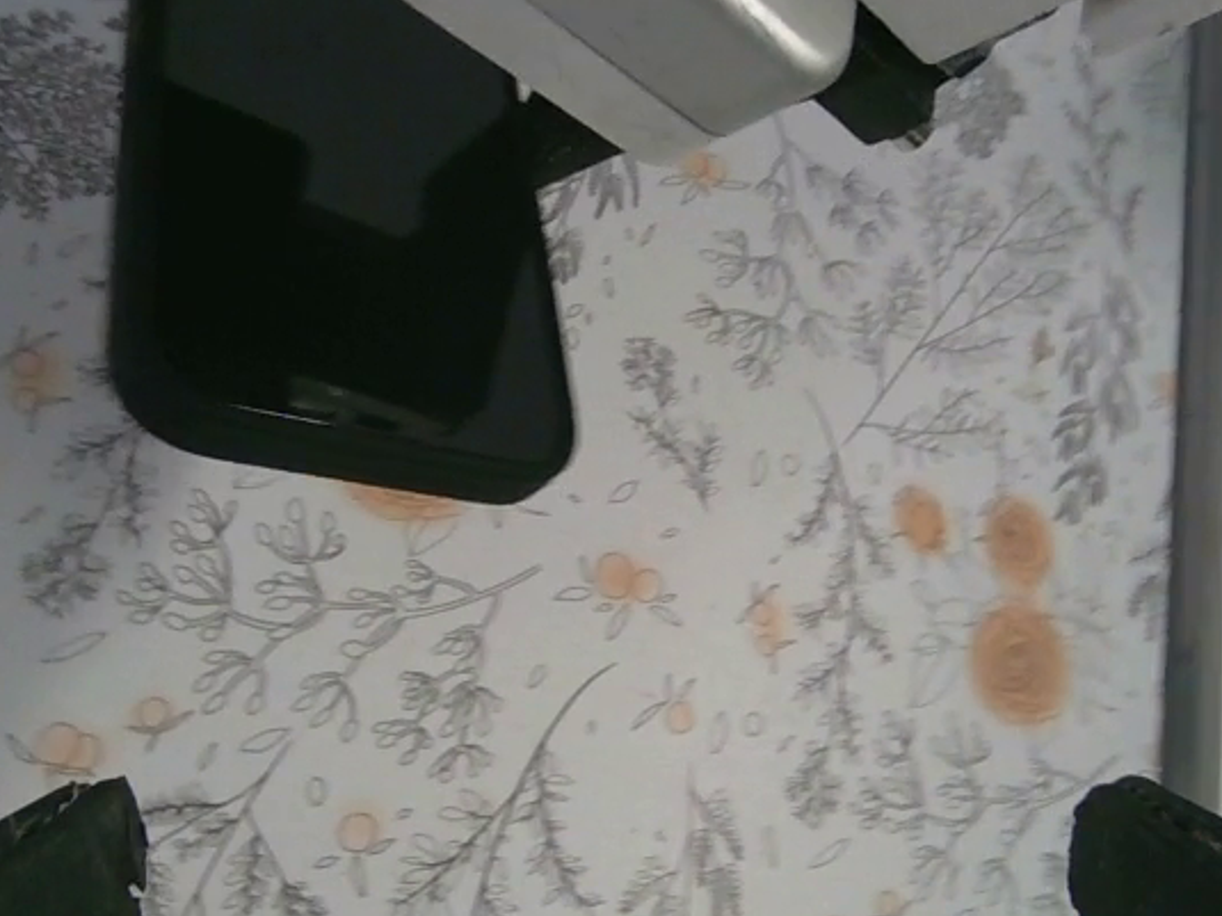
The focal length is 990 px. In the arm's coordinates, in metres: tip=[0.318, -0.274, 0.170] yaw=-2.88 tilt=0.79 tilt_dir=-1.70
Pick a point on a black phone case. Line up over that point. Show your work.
Black phone case: pixel (206, 426)
Where the gripper would land: (372, 797)
Offset right in the picture ≈ -0.041 m
Offset up in the picture ≈ 0.050 m
Picture right, in the arm's axes = (cos(yaw), sin(yaw)) = (cos(-2.88), sin(-2.88)) = (-0.966, -0.259)
Picture up, in the arm's axes = (-sin(yaw), cos(yaw)) = (0.259, -0.966)
Move = offset right * picture right + offset up * picture up = -0.041 * (-0.966, -0.259) + 0.050 * (0.259, -0.966) = (0.053, -0.038) m
Goal = tip + move = (0.318, -0.274) + (0.053, -0.038) = (0.371, -0.312) m
Distance to move = sqrt(0.053^2 + (-0.038)^2) = 0.065 m
Lined up to begin with (within 0.02 m)? 0.065 >= 0.02, so no
